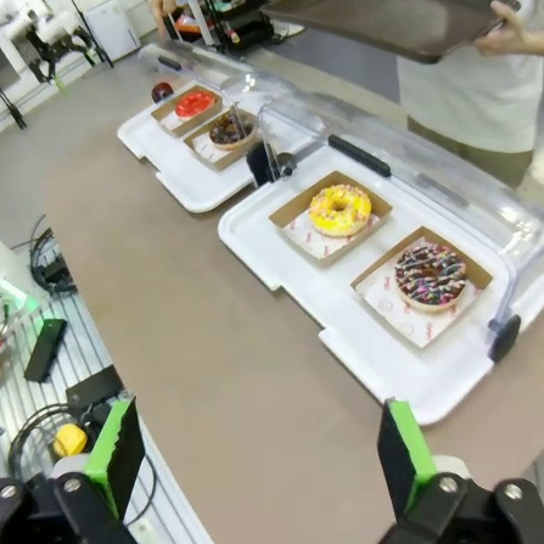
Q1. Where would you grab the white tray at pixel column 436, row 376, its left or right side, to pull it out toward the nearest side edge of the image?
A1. right

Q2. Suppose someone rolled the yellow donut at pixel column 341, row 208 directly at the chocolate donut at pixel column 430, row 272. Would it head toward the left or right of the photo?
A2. right

